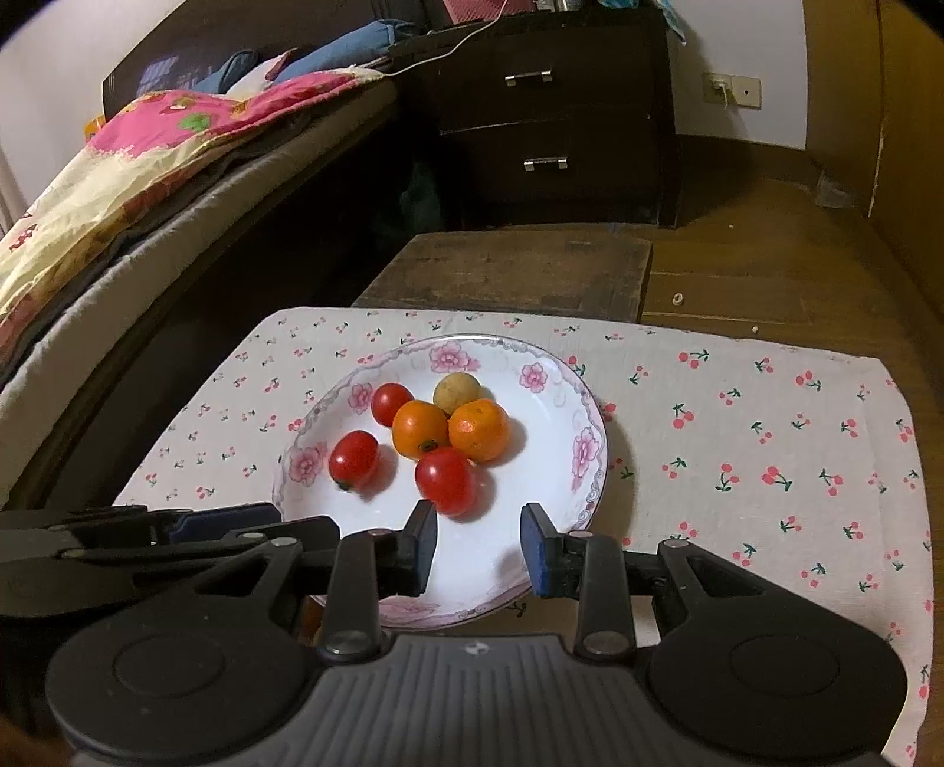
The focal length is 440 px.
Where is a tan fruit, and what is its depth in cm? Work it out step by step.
Location: (457, 390)
Endpoints: (435, 404), (475, 379)
Span in the image = √((475 − 435)² + (404 − 379)²) = 47 px
True span ≈ 2.8 cm
Distance from the camera = focal length × true span ÷ span in the image = 440 × 2.8 ÷ 47 = 26.2 cm
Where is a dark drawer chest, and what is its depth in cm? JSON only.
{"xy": [548, 121], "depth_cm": 75.1}
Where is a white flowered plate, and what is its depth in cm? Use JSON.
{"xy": [552, 464], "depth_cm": 23.4}
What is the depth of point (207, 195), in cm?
42.3
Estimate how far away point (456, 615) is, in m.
0.169
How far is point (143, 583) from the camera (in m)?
0.081
